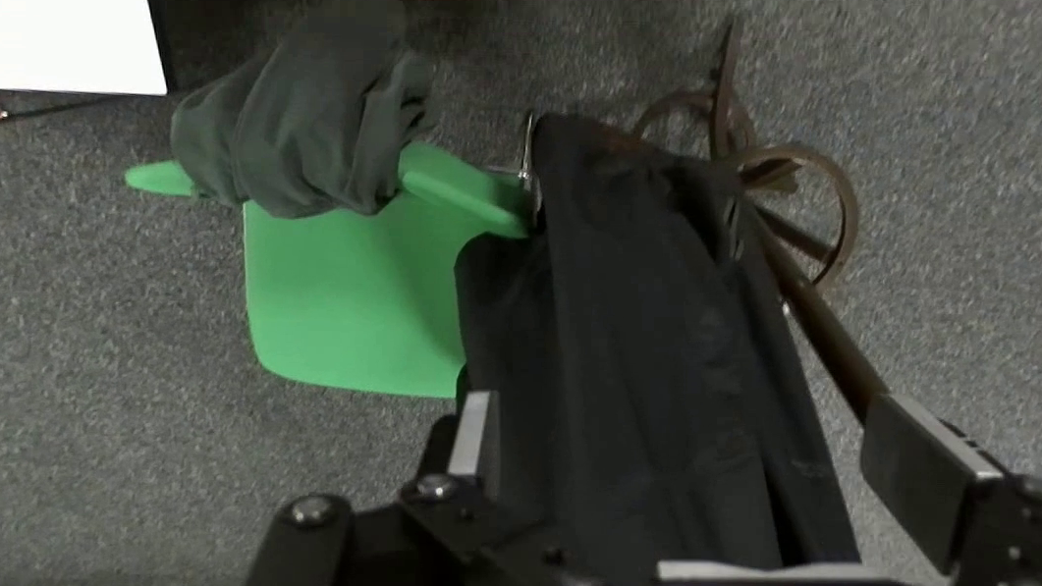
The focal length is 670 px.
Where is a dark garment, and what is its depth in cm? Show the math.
Position in the image: (291, 133)
Endpoints: (217, 198), (422, 58)
Apparent size = √((422 − 217)² + (198 − 58)²) = 248 px
True size ≈ 28.9 cm
Distance = focal length × true size / apparent size = 670 × 28.9 / 248 = 78.1 cm
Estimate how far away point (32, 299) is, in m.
1.617
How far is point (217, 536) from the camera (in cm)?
199.4
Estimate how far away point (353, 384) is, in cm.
122.1
